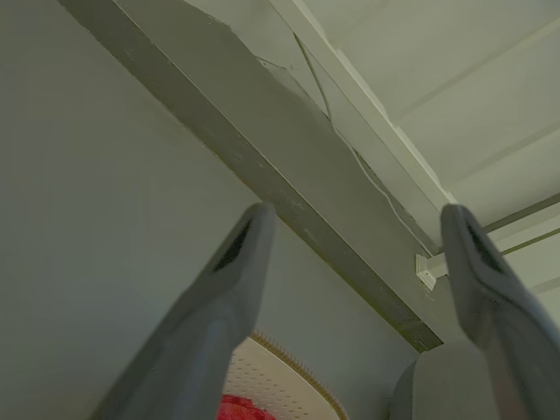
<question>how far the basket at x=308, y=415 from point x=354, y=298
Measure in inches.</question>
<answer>15.2</answer>
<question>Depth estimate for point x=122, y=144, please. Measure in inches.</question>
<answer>25.9</answer>
